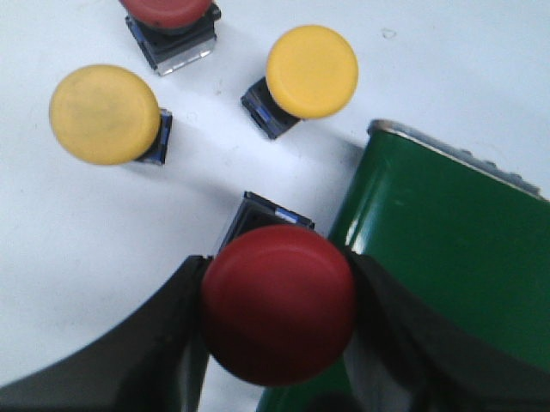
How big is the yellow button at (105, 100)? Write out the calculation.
Real size ≈ 3.6 cm
Edges: (105, 65), (105, 164)
Apparent size = 164 − 65 = 99 px
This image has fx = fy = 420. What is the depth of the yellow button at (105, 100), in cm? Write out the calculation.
Depth = focal length × real size ÷ apparent size = 420 × 3.6 ÷ 99 = 15.3 cm
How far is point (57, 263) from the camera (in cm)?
22.4
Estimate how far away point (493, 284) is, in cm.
19.5
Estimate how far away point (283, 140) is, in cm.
24.8
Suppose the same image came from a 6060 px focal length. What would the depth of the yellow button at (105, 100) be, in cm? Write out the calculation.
Depth = focal length × real size ÷ apparent size = 6060 × 3.6 ÷ 99 = 220.4 cm
